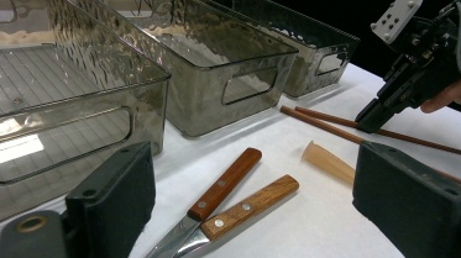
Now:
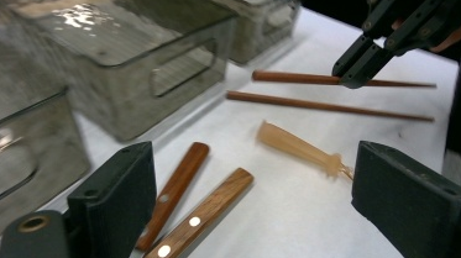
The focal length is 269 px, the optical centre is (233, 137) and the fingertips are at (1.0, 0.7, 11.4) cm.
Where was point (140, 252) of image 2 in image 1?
[197, 221]
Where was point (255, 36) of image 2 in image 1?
[308, 75]
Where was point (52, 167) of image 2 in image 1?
[140, 138]
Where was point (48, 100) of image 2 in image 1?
[156, 81]
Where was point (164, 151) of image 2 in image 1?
[221, 151]
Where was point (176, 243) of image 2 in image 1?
[229, 220]
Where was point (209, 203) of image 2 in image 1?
[259, 195]
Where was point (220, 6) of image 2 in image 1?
[284, 44]
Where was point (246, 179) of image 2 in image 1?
[293, 184]
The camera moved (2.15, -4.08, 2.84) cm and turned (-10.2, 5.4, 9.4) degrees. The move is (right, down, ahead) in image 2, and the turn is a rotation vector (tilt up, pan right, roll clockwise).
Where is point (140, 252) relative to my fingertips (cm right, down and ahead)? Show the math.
In image 1: (197, 221)
Lens distortion: small
Corrected for the turn = (197, 221) rotated by (10.2, -5.4, -9.4) degrees = (183, 178)
Disparity in y = 178 - 252 = -74 px
Pixels from centre = 178 - 137 = 41 px
Depth = (focal length * move down - pixels from centre * move ahead) / disparity = (269 * (-4.08) - 41 * 2.84) / (-74) = (-1097.52 - 116.44) / (-74) = -1213.96 / (-74) = 16.4 cm
Right of the camera = (x - centre x) * depth / focal length = (140 - 233) * 16.4 / 269 = -5.7 cm
Down from the camera = (y - centre y) * depth / focal length = (252 - 137) * 16.4 / 269 = 7.0 cm
Offset = (right, down, depth) - fingertips = (-5.7, 7.0, 16.4) - (1.0, 0.7, 11.4) = (-6.7, 6.3, 5.0) cm
If I closed now, would that point be between the fingertips? no
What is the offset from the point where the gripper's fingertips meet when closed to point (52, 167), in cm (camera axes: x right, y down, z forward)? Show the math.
In image 1: (140, 138)
Lens distortion: small
Corrected for the turn = (140, 138) rotated by (10.2, -5.4, -9.4) degrees = (107, 107)
Disparity in y = 107 - 167 = -60 px
Pixels from centre = 107 - 137 = -30 px
Depth = (focal length * move down - pixels from centre * move ahead) / disparity = (269 * (-4.08) - (-30) * 2.84) / (-60) = (-1097.52 - (-85.2)) / (-60) = -1012.32 / (-60) = 16.9 cm
Right of the camera = (x - centre x) * depth / focal length = (52 - 233) * 16.9 / 269 = -11.4 cm
Down from the camera = (y - centre y) * depth / focal length = (167 - 137) * 16.9 / 269 = 1.9 cm
Offset = (right, down, depth) - fingertips = (-11.4, 1.9, 16.9) - (1.0, 0.7, 11.4) = (-12.4, 1.2, 5.5) cm
If I closed now, would that point be between the fingertips? no
